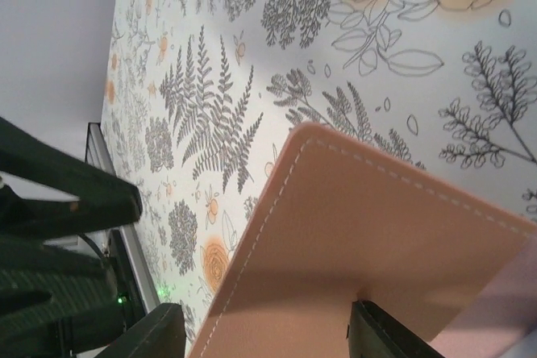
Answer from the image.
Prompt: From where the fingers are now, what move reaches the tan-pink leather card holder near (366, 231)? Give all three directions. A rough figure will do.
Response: 1 inch right; 1 inch up; 0 inches forward.

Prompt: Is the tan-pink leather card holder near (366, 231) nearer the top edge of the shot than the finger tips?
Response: Yes.

